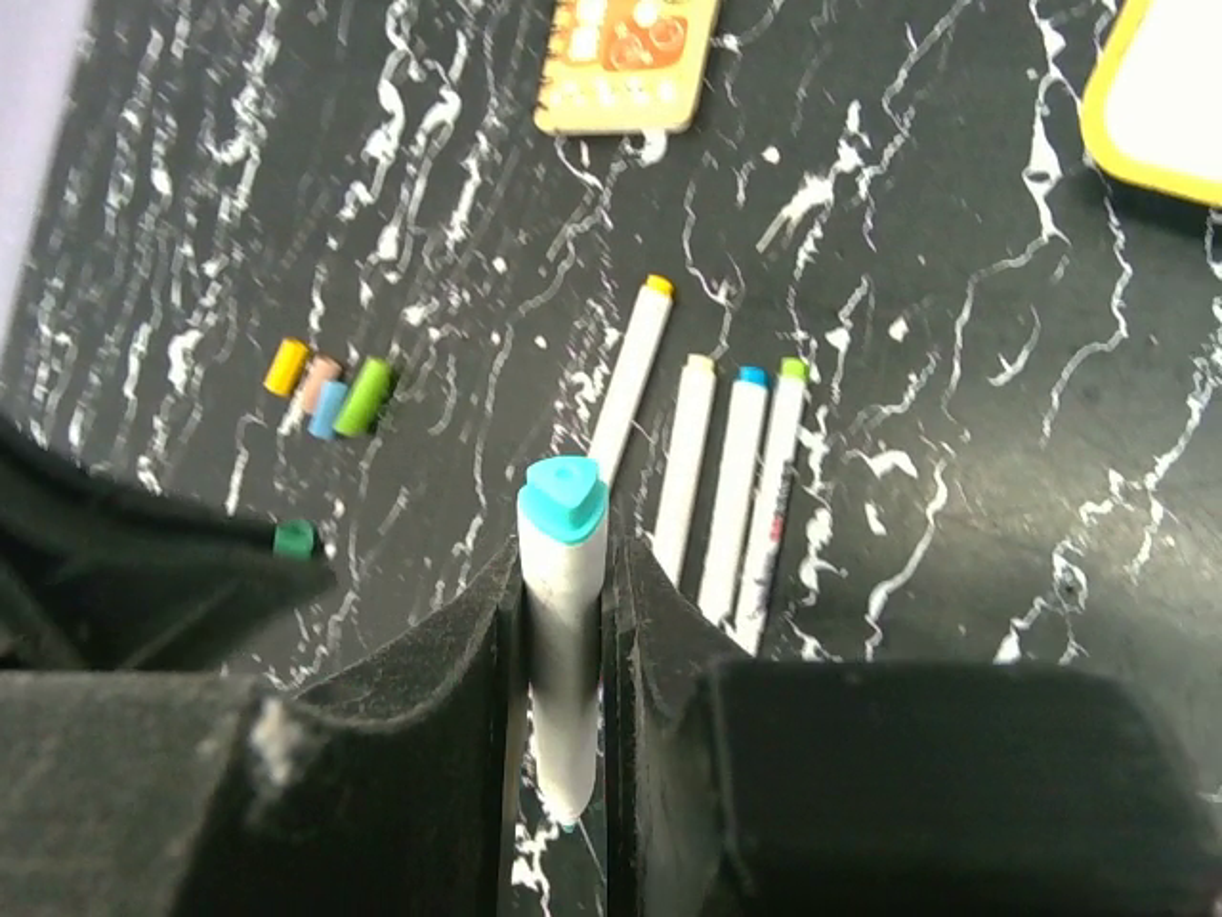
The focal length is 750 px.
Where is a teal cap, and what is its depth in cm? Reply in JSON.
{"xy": [562, 497], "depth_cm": 10.8}
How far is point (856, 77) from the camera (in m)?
0.285
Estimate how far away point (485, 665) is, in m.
0.083
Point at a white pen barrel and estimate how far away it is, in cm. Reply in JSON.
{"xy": [697, 383], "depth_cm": 29.3}
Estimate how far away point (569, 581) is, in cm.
11.6
